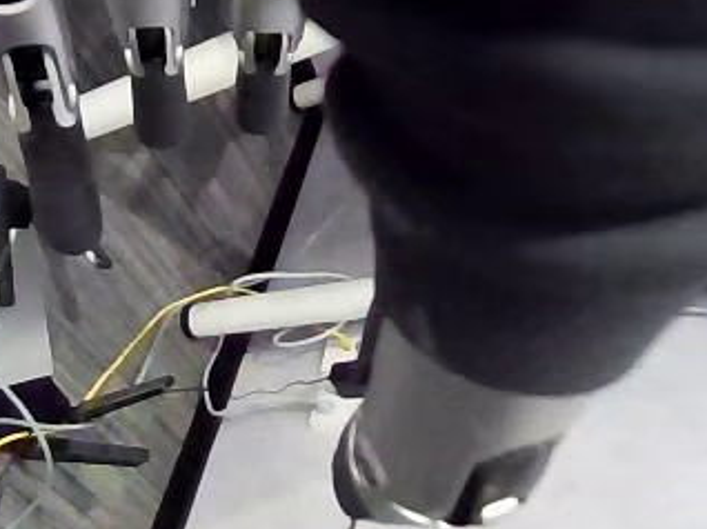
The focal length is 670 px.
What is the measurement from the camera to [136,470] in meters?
0.860

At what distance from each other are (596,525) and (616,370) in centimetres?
68.7

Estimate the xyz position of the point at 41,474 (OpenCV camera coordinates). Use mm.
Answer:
(-352, 240, 719)

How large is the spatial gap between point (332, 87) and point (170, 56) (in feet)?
0.256

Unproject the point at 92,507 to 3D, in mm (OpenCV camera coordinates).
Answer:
(-315, 296, 781)

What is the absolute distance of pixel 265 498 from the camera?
2.745 feet

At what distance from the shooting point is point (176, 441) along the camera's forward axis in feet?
3.076

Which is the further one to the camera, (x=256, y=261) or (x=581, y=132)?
(x=256, y=261)

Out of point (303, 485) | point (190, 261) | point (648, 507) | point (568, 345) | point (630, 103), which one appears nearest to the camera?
point (630, 103)

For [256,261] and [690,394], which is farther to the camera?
[256,261]

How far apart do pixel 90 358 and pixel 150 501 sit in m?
0.209

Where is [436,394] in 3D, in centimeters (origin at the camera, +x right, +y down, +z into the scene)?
(0.9, 1.5, 8.2)

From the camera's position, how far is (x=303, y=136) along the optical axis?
1.416 metres

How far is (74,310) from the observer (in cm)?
81.0

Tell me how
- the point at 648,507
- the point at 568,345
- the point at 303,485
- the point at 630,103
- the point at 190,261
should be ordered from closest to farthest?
the point at 630,103, the point at 568,345, the point at 648,507, the point at 303,485, the point at 190,261

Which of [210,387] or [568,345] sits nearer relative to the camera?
[568,345]

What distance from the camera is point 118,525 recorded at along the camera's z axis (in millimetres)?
815

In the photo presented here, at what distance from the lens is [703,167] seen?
5.2 cm

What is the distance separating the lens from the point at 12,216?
2.292ft

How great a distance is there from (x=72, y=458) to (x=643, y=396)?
2.000 feet

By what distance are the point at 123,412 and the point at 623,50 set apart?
2.932 feet

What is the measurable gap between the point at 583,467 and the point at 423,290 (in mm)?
725

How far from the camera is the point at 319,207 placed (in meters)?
1.218
